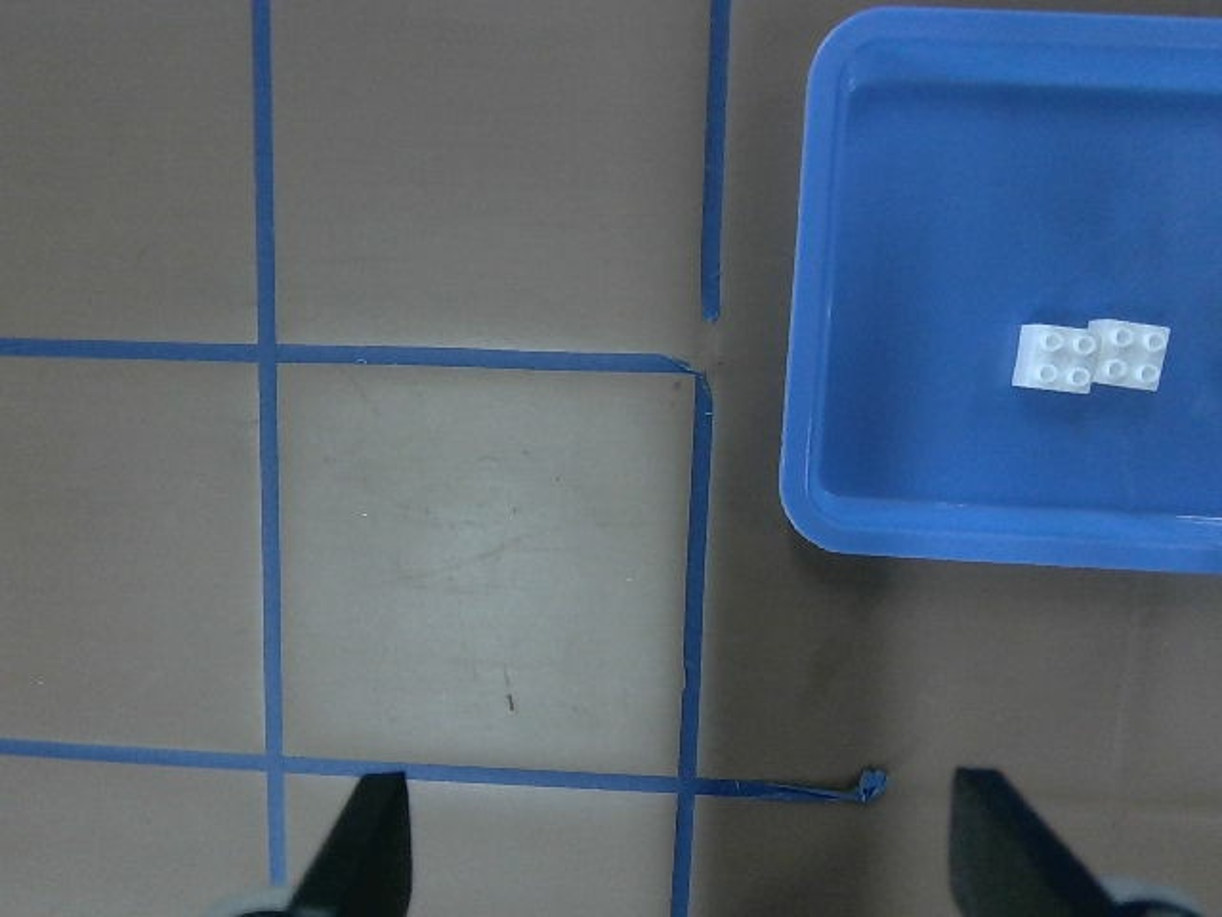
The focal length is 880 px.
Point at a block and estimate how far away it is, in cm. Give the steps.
Position in the image: (1131, 348)
Edges: (1098, 350), (1163, 360)
Size in pixels = √((1163 − 1098)² + (360 − 350)²) = 66 px
Physical size ≈ 3.2 cm
Depth = focal length × physical size ÷ size in pixels = 880 × 3.2 ÷ 66 = 42.7 cm
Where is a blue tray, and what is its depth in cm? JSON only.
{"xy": [1012, 170], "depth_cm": 45.5}
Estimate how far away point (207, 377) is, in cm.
49.5
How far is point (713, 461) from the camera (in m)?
0.484
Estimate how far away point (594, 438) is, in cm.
48.6
